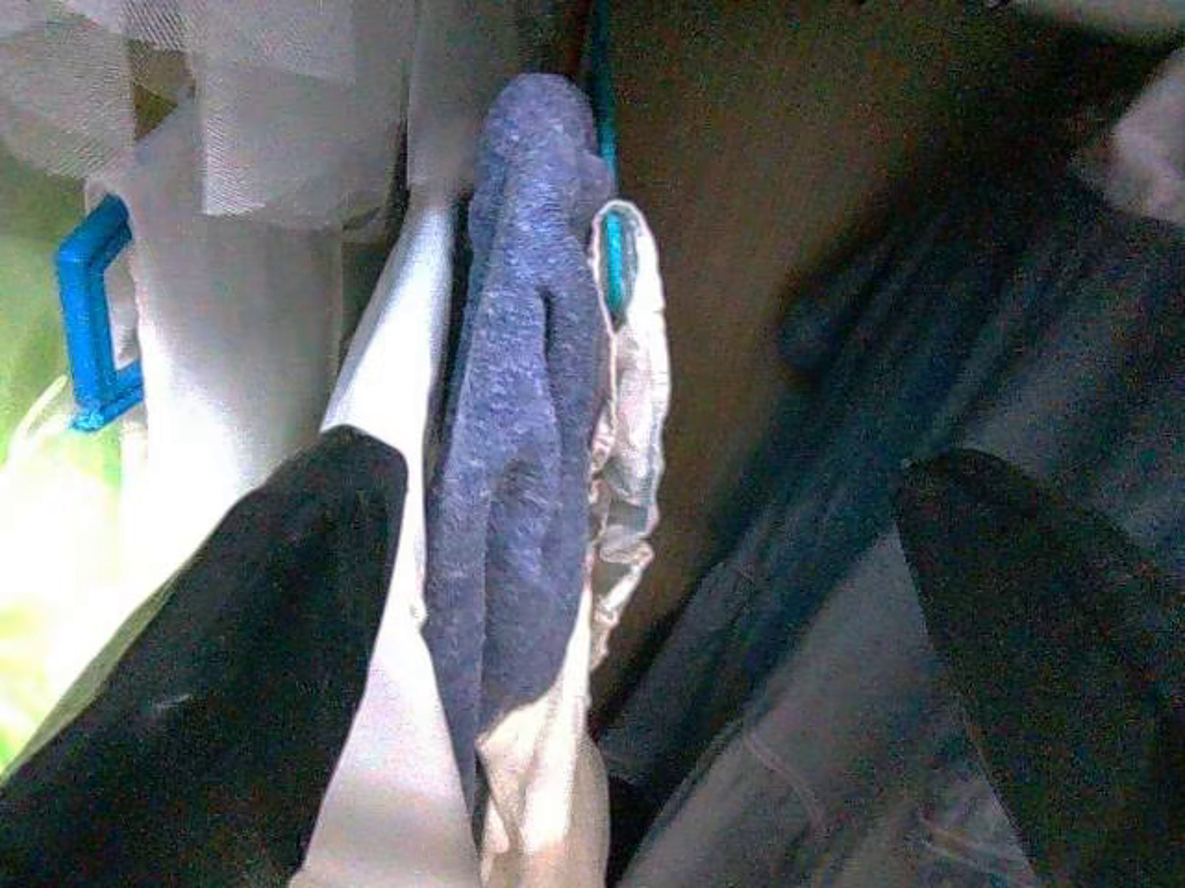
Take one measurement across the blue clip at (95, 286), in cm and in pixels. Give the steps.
Actual size ≈ 5.1 cm
Opposite edges: (90, 211), (107, 425)
Size in the image = √((107 − 90)² + (425 − 211)²) = 215 px
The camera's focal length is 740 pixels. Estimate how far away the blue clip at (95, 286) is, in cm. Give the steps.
Depth = focal length × actual size / size in the image = 740 × 5.1 / 215 = 17.6 cm
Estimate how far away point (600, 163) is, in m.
0.164
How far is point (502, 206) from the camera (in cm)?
13.8
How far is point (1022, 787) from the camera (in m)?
0.077
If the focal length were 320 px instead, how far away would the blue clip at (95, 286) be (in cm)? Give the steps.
Depth = focal length × actual size / size in the image = 320 × 5.1 / 215 = 7.6 cm
